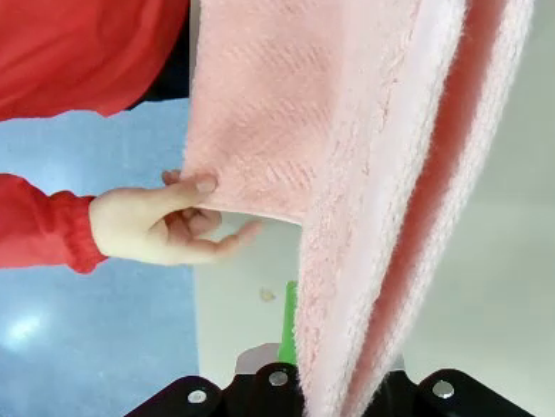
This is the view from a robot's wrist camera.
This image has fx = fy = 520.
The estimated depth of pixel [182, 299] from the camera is 6 ft.
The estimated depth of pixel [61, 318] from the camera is 7 ft.
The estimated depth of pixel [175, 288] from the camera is 6 ft.
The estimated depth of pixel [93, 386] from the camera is 8 ft.
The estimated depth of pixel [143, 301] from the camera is 6 ft.
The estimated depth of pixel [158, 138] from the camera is 6 ft.
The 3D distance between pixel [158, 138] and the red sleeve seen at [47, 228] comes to 4 ft.
